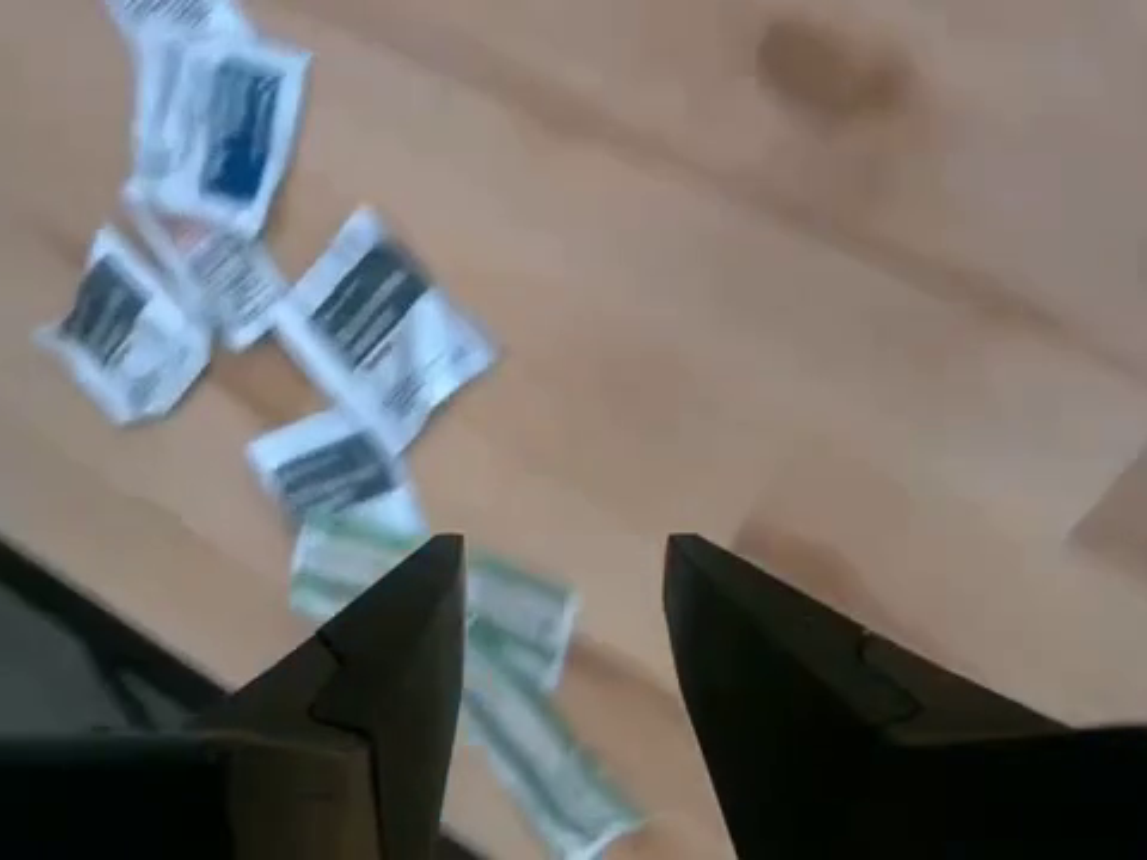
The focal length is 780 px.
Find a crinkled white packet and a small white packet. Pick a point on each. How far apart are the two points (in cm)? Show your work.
Crinkled white packet: pixel (235, 84), depth: about 21.4 cm
Small white packet: pixel (373, 330), depth: about 22.1 cm
Offset across the image: about 7.7 cm
Depth offset = 22.1 - 21.4 = 0.7 cm
Total distance = sqrt(offset across the image^2 + depth offset^2) = sqrt(7.7^2 + 0.7^2) = 7.7 cm
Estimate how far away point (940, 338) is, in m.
0.176
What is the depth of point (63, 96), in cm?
23.6
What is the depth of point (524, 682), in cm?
23.8
